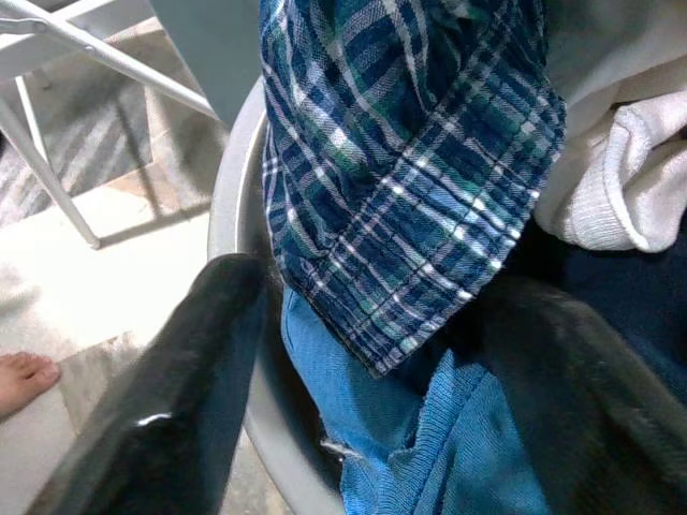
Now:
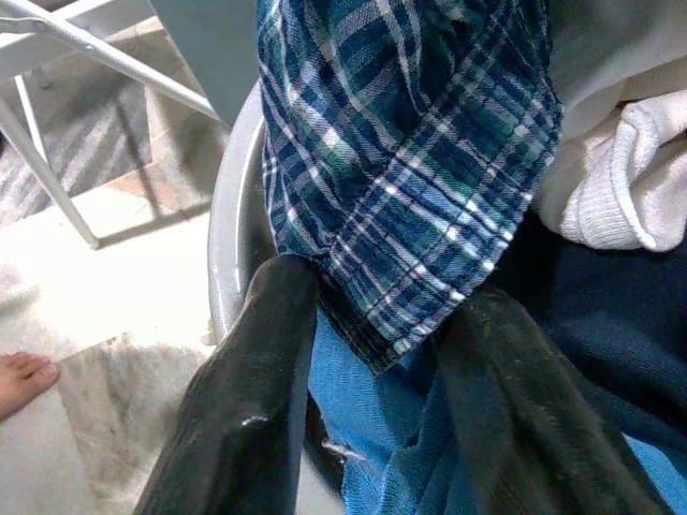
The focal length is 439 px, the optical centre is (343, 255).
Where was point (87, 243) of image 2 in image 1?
[88, 243]
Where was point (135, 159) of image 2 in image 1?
[136, 159]
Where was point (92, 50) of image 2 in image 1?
[92, 51]
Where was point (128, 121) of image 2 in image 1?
[128, 121]
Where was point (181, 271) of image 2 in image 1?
[182, 271]
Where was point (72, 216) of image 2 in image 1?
[73, 216]
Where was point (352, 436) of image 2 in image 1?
[351, 435]
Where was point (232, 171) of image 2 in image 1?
[230, 170]
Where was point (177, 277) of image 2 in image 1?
[178, 277]
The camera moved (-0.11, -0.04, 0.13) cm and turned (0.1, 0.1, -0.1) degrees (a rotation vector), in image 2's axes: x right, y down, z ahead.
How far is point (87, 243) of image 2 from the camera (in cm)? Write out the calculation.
In image 1: (88, 243)
Lens distortion: small
With the camera's turn undone = (88, 243) rotated by (-0.1, -0.1, 0.1) degrees = (87, 243)
Disparity in x = 87 − 87 = 0 px, too small to triangulate
Depth ≈ 80.4 cm
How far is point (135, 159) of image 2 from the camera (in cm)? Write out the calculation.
In image 1: (136, 159)
Lens distortion: small
With the camera's turn undone = (136, 159) rotated by (-0.1, -0.1, 0.1) degrees = (135, 159)
Disparity in x = 135 − 135 = 0 px, too small to triangulate
Depth ≈ 88.6 cm
